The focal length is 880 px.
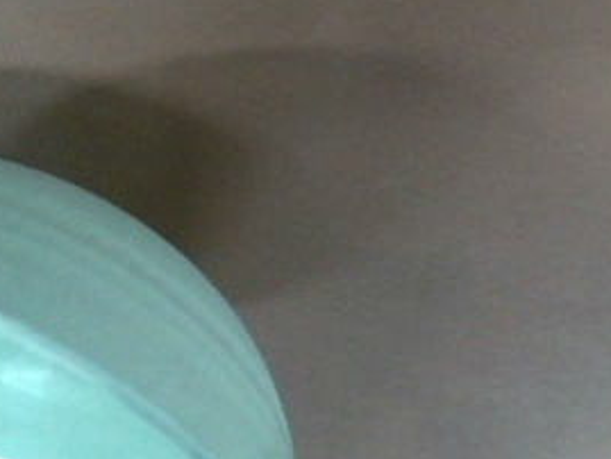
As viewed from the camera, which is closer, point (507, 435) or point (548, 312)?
point (548, 312)

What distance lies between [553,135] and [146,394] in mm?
91

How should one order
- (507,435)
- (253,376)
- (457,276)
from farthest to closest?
1. (507,435)
2. (457,276)
3. (253,376)

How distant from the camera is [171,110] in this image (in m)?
0.172

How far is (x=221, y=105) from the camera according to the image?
170 mm

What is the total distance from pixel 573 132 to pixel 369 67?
0.040 meters

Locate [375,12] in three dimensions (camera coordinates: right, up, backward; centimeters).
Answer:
(1.3, 3.8, -15.4)

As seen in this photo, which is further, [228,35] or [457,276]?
[457,276]

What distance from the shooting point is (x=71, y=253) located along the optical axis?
0.397ft

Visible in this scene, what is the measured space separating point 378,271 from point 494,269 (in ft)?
0.080

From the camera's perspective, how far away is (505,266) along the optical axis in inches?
7.14

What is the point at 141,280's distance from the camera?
126mm

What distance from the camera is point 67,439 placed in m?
0.193

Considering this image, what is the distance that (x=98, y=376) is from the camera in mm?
110

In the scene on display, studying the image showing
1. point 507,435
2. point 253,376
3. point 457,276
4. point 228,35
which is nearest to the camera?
point 253,376

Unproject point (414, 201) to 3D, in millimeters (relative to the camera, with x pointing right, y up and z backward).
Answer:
(22, 6, -175)

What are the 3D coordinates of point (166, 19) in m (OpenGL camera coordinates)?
(-0.025, 0.038, -0.161)

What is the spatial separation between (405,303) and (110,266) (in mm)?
84

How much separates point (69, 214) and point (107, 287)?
0.015 metres

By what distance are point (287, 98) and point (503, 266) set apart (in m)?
0.057

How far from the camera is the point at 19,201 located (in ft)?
0.413

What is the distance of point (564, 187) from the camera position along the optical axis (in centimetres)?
16.8

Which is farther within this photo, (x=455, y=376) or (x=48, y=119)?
(x=455, y=376)
